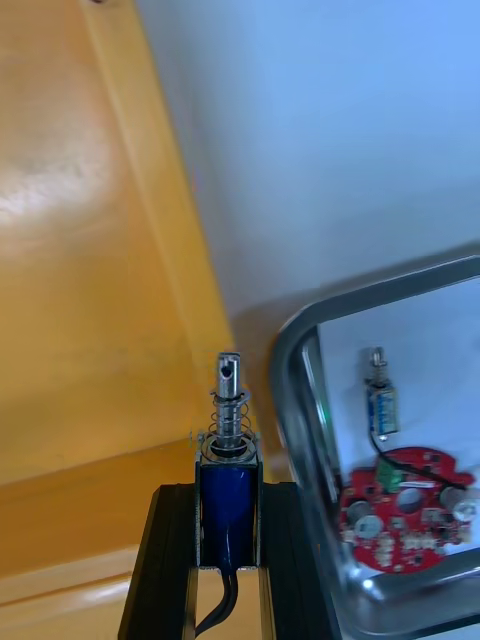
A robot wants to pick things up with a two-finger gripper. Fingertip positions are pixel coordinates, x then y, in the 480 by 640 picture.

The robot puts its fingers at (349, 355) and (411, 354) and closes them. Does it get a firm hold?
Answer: No

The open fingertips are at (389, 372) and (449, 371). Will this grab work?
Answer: No

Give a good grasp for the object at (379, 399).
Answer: [[346, 391], [407, 388]]

